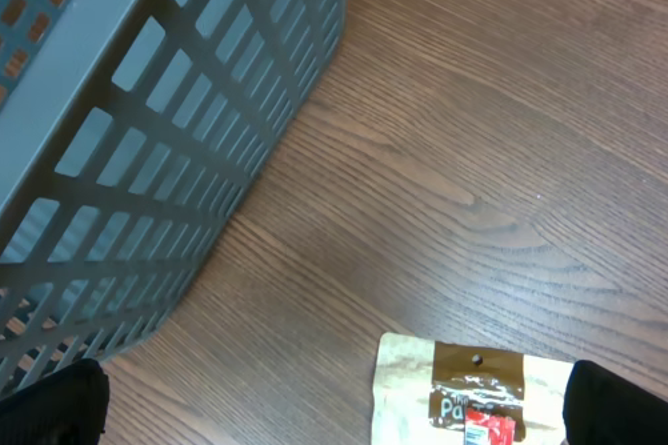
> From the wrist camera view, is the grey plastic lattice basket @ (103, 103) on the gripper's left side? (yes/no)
yes
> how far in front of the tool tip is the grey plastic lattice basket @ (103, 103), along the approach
Still 7.6 cm.
